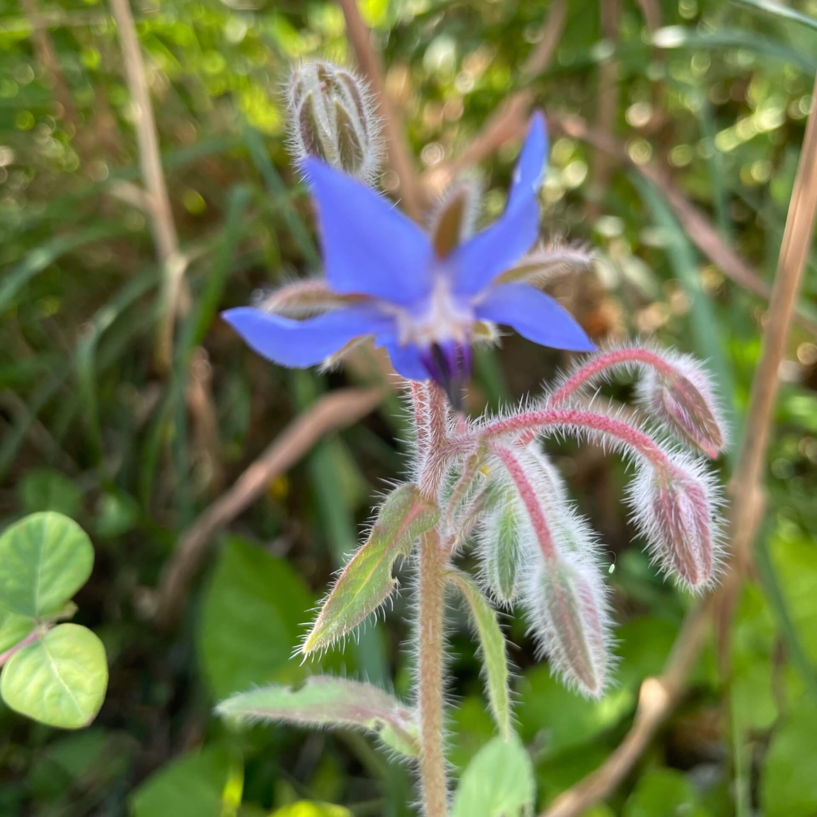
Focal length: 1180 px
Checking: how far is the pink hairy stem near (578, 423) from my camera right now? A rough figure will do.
9 cm

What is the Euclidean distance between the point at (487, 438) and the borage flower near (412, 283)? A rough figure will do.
2 cm

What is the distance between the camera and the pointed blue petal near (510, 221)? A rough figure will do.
8 cm

